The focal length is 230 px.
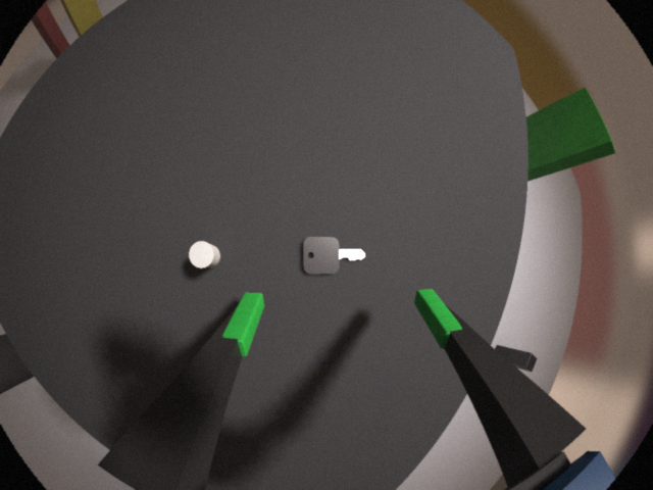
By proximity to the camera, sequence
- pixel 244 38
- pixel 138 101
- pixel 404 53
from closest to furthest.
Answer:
1. pixel 138 101
2. pixel 244 38
3. pixel 404 53

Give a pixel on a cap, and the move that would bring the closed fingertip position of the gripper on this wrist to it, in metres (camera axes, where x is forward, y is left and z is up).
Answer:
(204, 254), offset (-0.011, 0.072, 0.025)

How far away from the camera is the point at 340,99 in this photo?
16.6cm

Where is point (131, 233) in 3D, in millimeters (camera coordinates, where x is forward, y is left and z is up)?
(115, 129, 8)

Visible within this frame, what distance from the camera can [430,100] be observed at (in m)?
0.198

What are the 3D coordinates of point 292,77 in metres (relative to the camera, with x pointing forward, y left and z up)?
(0.156, 0.028, 0.140)

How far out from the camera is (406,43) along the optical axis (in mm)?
206

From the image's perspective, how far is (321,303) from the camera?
147 mm

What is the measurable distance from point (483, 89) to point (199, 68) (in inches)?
15.01

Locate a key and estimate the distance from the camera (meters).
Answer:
(325,255), 0.147 meters

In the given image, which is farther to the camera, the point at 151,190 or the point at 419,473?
the point at 419,473

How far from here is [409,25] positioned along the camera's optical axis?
21.8cm

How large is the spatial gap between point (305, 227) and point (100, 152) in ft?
0.583

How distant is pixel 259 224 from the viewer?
140mm

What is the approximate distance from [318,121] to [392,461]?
31.5 centimetres

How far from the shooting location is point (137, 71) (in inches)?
4.58

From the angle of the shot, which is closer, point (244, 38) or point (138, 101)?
point (138, 101)

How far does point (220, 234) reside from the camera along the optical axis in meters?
0.133

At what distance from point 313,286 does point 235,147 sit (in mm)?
108
